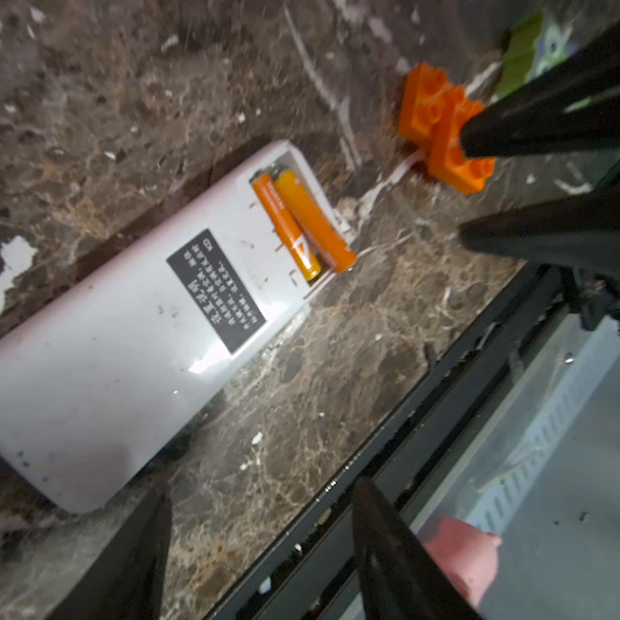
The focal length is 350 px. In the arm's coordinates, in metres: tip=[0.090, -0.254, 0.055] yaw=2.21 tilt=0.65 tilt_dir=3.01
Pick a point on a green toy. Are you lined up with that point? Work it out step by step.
Green toy: at (526, 48)
Going straight down, the gripper lands at: (198, 438)
Gap right in the picture ~ 0.197 m
Gap up in the picture ~ 0.188 m
Picture right, in the arm's axes = (cos(yaw), sin(yaw)) = (cos(2.21), sin(2.21)) = (-0.597, 0.803)
Picture up, in the arm's axes = (-sin(yaw), cos(yaw)) = (-0.803, -0.597)
Move = gap right * picture right + gap up * picture up = 0.197 * (-0.597, 0.803) + 0.188 * (-0.803, -0.597) = (-0.269, 0.046) m
New position = tip + move = (0.090, -0.254) + (-0.269, 0.046) = (-0.179, -0.208) m
Length of the move = sqrt((-0.269)**2 + 0.046**2) = 0.273 m
Lined up (within 0.02 m)? 0.273 >= 0.02, so no
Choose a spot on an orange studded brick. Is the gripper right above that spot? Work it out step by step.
Orange studded brick: at (444, 140)
Going straight down, the gripper lands at: (198, 438)
Gap right in the picture ~ 0.118 m
Gap up in the picture ~ 0.123 m
Picture right, in the arm's axes = (cos(yaw), sin(yaw)) = (cos(2.21), sin(2.21)) = (-0.597, 0.803)
Picture up, in the arm's axes = (-sin(yaw), cos(yaw)) = (-0.803, -0.597)
Move = gap right * picture right + gap up * picture up = 0.118 * (-0.597, 0.803) + 0.123 * (-0.803, -0.597) = (-0.169, 0.021) m
New position = tip + move = (0.090, -0.254) + (-0.169, 0.021) = (-0.079, -0.233) m
Length of the move = sqrt((-0.169)**2 + 0.021**2) = 0.170 m
Lined up (within 0.02 m)? 0.170 >= 0.02, so no
